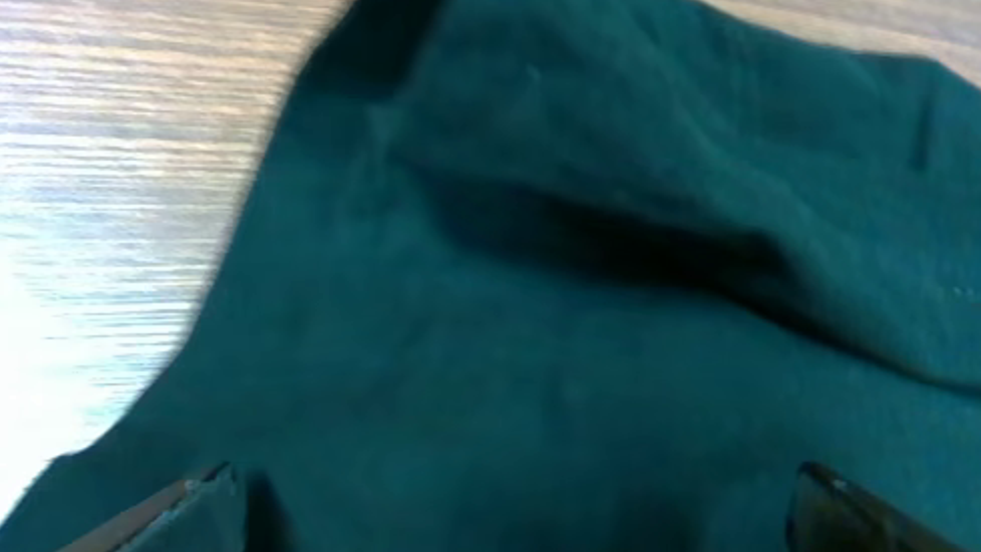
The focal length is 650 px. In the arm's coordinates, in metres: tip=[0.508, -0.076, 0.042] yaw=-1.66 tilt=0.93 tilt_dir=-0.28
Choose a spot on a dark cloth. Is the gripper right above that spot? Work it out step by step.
Dark cloth: pixel (663, 251)
Going straight down, the gripper lands at: (456, 521)
Offset right in the picture ≈ 0.052 m
Offset up in the picture ≈ 0.070 m
Picture right, in the arm's axes = (cos(yaw), sin(yaw)) = (cos(-1.66), sin(-1.66)) = (-0.089, -0.996)
Picture up, in the arm's axes = (-sin(yaw), cos(yaw)) = (0.996, -0.089)
Move = offset right × picture right + offset up × picture up = 0.052 × (-0.089, -0.996) + 0.070 × (0.996, -0.089) = (0.065, -0.058) m
Goal = tip + move = (0.508, -0.076) + (0.065, -0.058) = (0.573, -0.134) m
Distance to move = √(0.065² + (-0.058)²) = 0.087 m
Lined up (within 0.02 m)? 0.087 ≥ 0.02, so no
